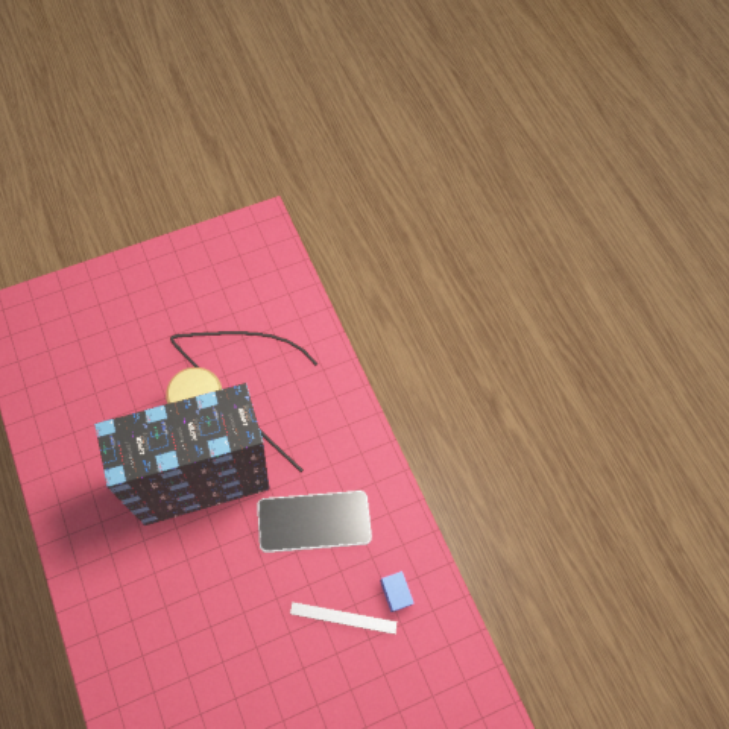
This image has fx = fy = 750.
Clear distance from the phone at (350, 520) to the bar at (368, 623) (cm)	6.7 cm
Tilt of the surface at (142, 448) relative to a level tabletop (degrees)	0°
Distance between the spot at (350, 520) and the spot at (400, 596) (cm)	12.0 cm
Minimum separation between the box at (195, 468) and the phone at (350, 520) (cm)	1.0 cm
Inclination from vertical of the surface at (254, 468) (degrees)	0°
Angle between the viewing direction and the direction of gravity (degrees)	23°
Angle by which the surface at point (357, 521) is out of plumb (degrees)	90°
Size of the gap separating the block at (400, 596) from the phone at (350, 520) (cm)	5.0 cm
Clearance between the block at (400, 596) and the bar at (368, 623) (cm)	1.1 cm
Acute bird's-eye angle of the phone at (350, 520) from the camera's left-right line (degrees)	6°
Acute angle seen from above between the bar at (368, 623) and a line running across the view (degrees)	8°
